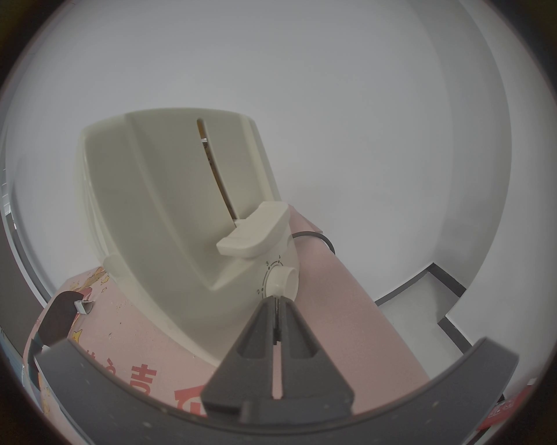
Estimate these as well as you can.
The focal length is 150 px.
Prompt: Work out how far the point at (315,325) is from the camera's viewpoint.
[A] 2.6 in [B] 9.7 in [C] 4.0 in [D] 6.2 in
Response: C

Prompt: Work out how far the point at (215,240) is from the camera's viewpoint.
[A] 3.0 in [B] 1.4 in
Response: A

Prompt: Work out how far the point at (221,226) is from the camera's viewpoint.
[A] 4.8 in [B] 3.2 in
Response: B

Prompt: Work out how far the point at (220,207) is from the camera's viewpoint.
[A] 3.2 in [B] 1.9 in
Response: A

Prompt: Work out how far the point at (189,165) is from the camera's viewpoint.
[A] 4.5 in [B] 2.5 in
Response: B

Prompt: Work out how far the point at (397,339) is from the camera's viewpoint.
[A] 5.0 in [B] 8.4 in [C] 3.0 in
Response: C

